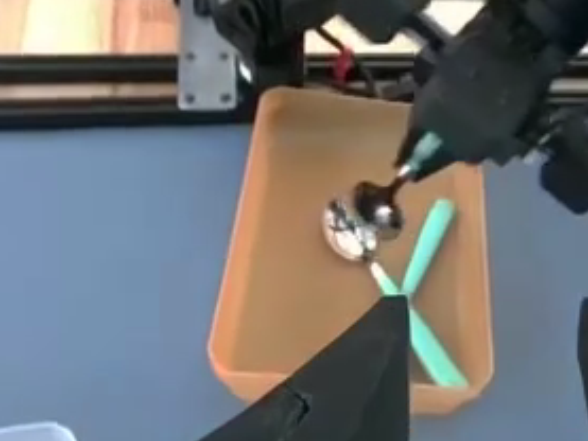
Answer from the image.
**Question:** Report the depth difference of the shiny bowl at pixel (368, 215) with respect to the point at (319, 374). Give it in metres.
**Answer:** The front-to-back separation from the point at (319, 374) back to the shiny bowl at pixel (368, 215) is 0.490 meters.

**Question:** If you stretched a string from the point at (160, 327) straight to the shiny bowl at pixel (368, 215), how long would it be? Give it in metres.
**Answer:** A string stretched from the point at (160, 327) to the shiny bowl at pixel (368, 215) would measure 0.180 meters.

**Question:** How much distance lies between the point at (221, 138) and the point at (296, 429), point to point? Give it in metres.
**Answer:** The 3D distance between the point at (221, 138) and the point at (296, 429) comes to 0.585 meters.

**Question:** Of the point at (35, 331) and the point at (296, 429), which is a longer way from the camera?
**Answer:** Comparing the point at (35, 331) with the point at (296, 429), the object at greater depth is the point at (35, 331).

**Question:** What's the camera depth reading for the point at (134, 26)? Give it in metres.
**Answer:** From where the picture was taken, the point at (134, 26) is about 0.719 meters away.

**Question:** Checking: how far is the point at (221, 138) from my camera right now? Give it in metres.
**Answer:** As far as I can tell, the point at (221, 138) is 0.641 meters from the camera.

